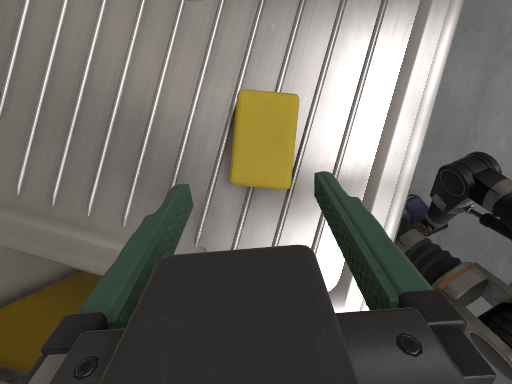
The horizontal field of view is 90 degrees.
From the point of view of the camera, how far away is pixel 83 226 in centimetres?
30.6

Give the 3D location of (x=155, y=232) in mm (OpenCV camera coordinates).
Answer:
(-46, 19, 117)

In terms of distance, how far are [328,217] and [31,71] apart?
15.07 inches

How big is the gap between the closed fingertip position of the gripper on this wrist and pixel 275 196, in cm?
13.2

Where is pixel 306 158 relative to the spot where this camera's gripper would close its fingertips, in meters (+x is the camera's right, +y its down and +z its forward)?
(0.061, -0.037, 0.128)

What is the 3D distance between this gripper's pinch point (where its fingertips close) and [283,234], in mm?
144

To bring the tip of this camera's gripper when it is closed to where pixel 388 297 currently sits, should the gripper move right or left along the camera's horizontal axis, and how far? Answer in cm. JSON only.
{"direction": "right", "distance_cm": 4.1}

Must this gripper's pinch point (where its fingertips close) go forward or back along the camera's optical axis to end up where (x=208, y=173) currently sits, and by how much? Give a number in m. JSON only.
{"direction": "forward", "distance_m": 0.131}

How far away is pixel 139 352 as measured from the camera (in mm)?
33

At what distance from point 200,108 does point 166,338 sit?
0.965ft

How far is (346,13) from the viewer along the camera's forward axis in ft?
0.958

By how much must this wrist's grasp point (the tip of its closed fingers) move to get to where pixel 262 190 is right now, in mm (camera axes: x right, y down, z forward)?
(10, 0, 130)

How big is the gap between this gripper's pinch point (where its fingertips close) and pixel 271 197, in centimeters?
13.2

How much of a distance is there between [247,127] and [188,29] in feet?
0.481

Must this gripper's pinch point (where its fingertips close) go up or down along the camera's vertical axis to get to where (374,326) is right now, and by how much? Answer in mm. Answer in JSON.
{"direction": "down", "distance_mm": 31}

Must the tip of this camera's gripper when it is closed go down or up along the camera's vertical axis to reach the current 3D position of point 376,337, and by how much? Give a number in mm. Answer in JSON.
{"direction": "down", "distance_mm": 33}

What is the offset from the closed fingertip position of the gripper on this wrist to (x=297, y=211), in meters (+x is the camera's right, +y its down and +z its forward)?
(0.051, 0.024, 0.129)

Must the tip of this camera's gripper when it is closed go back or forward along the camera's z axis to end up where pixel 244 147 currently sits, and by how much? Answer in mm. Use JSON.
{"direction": "forward", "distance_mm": 93}

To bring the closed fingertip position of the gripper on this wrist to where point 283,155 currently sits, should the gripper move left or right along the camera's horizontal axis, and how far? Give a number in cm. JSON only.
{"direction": "right", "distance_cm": 3.0}

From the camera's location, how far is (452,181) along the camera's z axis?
0.763 meters
